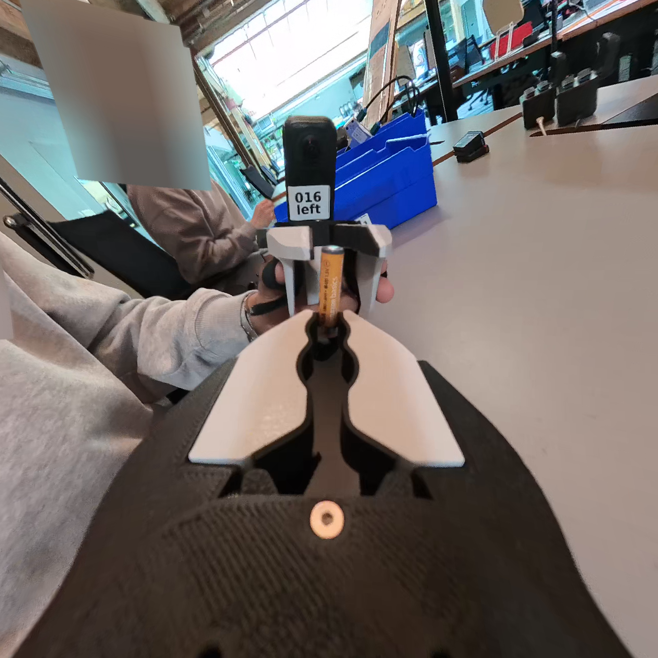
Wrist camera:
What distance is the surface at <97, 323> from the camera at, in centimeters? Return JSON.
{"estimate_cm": 32.0}

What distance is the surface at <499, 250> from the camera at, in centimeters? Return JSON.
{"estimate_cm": 29.0}

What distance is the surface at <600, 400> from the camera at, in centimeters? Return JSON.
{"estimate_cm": 14.8}

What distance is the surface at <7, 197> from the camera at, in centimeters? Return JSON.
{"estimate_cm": 52.3}

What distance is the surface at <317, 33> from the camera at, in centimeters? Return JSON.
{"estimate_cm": 487.0}

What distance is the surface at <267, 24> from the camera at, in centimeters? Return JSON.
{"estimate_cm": 479.1}

